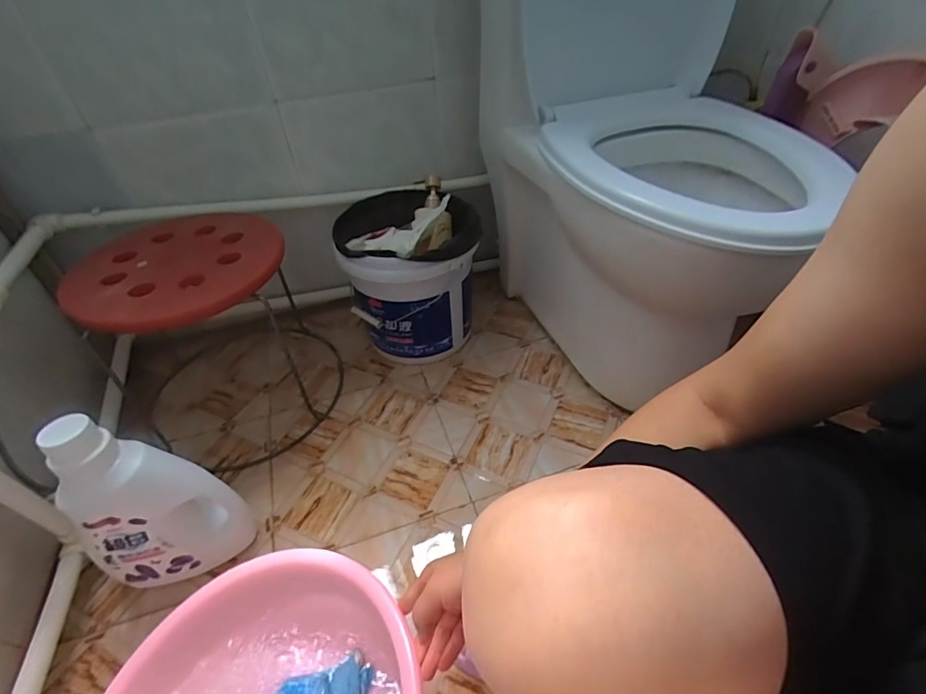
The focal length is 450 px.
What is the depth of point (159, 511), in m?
0.514
